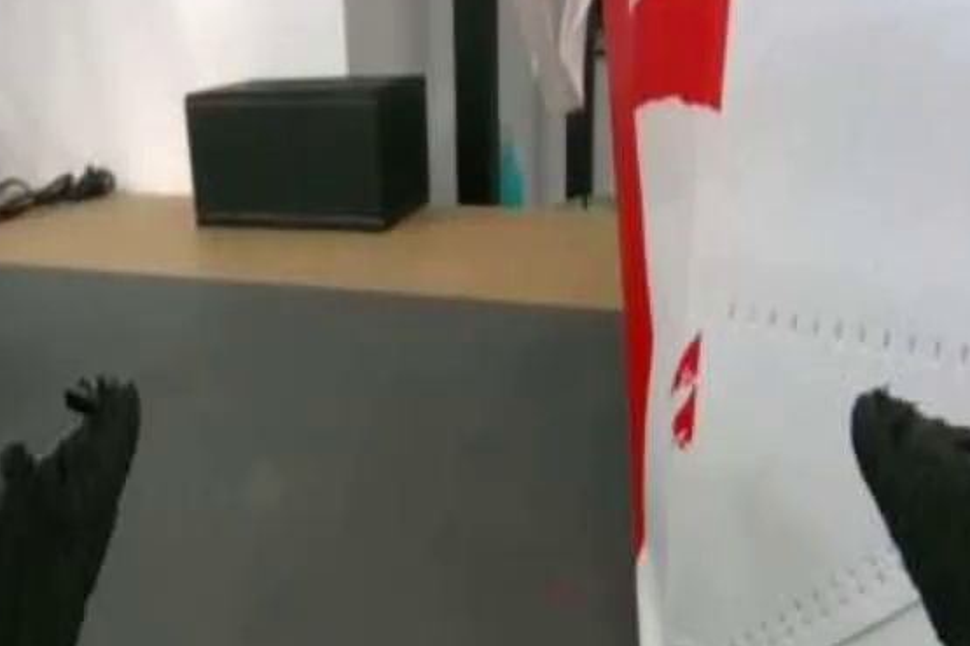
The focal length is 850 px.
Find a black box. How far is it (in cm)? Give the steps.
Location: (324, 152)
Opposite edges: (191, 159), (427, 151)
Apparent size = √((427 − 191)² + (159 − 151)²) = 236 px
Actual size ≈ 22.6 cm
Depth = focal length × actual size / apparent size = 850 × 22.6 / 236 = 81.4 cm
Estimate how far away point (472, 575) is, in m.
0.32
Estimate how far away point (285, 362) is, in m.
0.52
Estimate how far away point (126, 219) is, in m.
0.88
